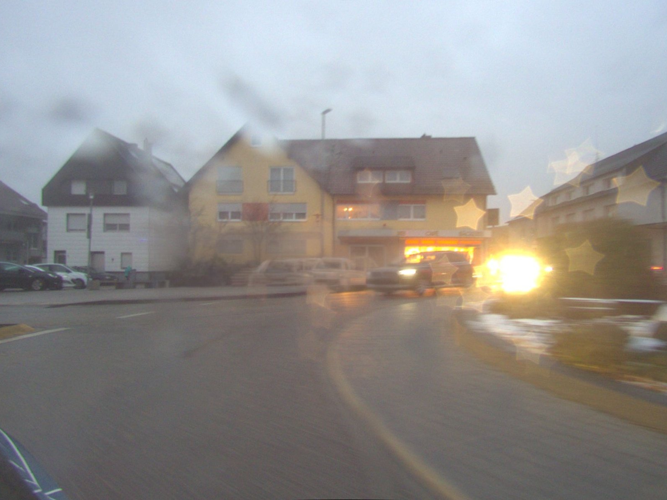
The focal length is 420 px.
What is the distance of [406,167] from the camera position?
32024 millimetres

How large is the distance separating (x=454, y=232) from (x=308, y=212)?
439 inches

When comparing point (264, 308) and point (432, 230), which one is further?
point (432, 230)

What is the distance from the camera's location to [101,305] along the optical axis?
1362 cm

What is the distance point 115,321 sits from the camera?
9937 mm

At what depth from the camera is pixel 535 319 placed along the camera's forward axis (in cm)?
697

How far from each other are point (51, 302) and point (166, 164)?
36.3m

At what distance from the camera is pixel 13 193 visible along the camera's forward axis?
146 ft

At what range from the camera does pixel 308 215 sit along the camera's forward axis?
3248 cm

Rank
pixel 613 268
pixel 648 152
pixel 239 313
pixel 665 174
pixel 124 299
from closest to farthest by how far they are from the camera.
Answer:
pixel 613 268 < pixel 239 313 < pixel 124 299 < pixel 665 174 < pixel 648 152

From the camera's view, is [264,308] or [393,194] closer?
[264,308]

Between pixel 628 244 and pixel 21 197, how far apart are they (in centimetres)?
5373

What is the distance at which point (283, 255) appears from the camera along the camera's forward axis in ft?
109

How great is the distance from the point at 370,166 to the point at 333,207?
13.9ft

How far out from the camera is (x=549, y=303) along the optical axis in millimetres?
7346

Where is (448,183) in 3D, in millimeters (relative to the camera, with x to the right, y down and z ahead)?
(8891, -4941, 31644)

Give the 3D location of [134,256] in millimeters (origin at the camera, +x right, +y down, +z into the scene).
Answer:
(-16495, 565, 35219)

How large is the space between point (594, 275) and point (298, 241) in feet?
84.1

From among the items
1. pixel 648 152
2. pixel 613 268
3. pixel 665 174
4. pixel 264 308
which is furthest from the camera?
pixel 648 152

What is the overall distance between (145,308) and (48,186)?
1191 inches

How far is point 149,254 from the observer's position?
35.3 metres

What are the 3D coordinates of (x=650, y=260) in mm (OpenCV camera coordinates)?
(6182, 190, 7874)
